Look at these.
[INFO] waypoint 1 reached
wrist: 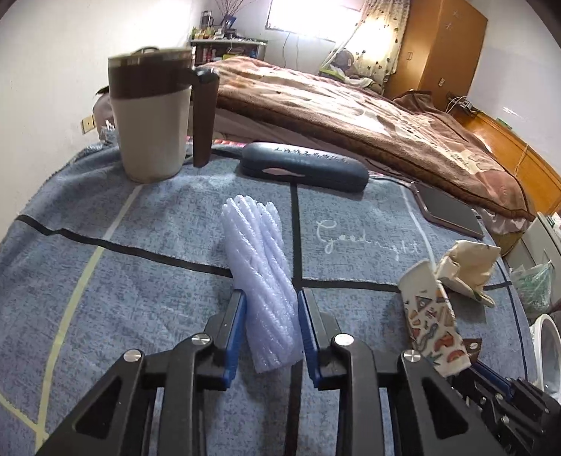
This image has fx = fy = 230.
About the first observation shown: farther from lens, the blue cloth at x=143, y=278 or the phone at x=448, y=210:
The phone.
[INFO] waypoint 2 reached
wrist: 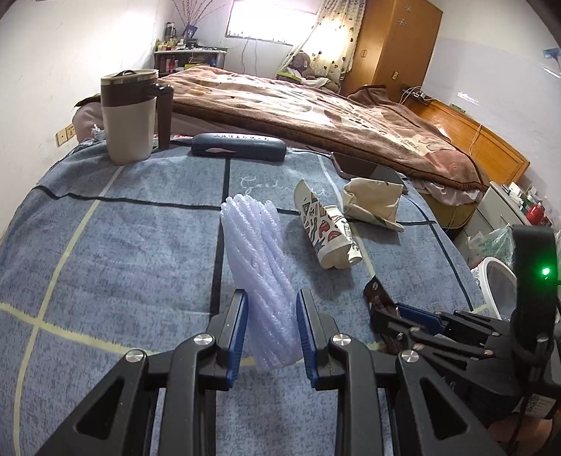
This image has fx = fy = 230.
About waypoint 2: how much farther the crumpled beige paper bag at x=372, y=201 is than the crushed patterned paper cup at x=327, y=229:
8.2cm.
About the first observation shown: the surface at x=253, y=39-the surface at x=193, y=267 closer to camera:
The surface at x=193, y=267.
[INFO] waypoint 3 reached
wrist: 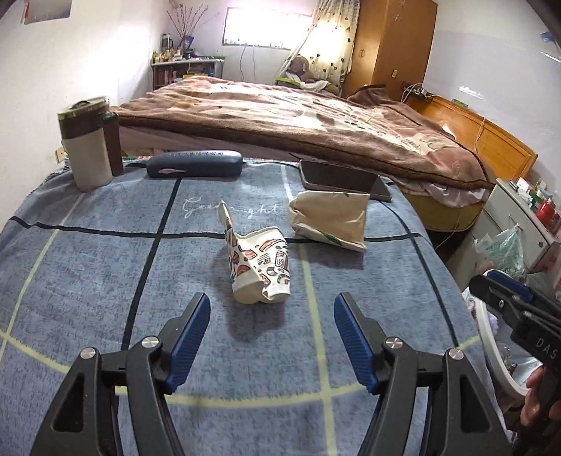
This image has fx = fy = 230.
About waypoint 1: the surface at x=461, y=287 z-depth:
16.4cm.
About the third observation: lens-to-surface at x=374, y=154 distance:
71.5cm.
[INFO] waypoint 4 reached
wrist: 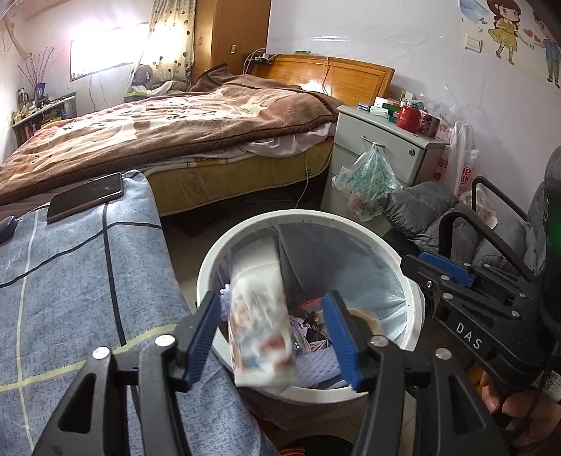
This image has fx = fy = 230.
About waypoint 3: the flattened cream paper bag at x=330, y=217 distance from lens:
24.3cm.
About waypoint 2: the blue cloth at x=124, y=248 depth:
17.5cm.
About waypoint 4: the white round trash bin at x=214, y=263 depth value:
23.1cm.
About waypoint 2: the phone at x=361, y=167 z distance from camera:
40.2cm.
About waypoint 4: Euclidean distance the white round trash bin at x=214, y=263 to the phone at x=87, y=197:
27.3cm.
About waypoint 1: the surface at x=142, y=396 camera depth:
4.8cm.
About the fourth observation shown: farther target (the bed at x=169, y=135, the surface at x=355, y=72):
The surface at x=355, y=72.
